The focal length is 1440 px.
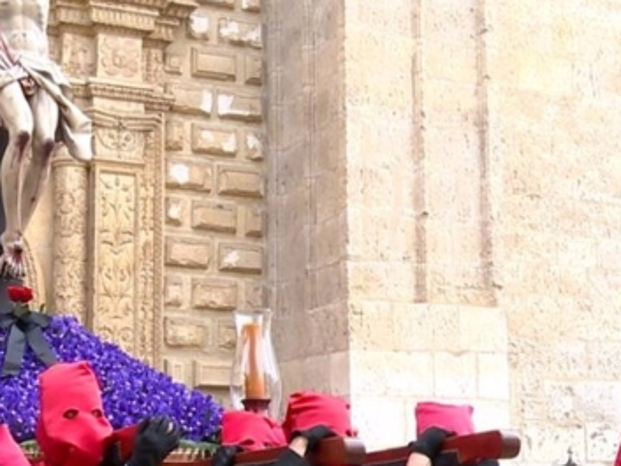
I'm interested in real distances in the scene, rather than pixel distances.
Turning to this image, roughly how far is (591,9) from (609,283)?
2403mm

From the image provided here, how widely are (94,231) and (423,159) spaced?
2401 mm

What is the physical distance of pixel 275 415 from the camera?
652 cm

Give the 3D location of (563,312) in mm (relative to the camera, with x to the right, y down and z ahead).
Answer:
(2108, 664, 12069)

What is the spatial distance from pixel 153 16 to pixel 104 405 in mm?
5830

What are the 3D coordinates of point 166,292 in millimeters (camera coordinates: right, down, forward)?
(-1059, 439, 10496)

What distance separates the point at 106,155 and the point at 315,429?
631cm

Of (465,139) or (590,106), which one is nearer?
(465,139)

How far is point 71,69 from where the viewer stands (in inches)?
415

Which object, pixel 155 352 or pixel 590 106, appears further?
pixel 590 106

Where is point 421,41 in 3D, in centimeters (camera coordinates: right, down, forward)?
(80, -138, 1050)

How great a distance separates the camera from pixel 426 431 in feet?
15.2

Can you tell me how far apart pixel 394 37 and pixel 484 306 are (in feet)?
6.70

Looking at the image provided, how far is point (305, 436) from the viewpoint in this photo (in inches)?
172

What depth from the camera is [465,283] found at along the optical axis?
10335 millimetres

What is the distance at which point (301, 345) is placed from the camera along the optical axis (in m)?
10.4

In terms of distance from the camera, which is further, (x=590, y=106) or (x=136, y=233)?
(x=590, y=106)

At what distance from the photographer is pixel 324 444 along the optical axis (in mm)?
4314

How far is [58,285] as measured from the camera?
10.1 metres

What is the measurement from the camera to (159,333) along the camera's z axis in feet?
34.0

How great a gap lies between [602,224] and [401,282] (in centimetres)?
295
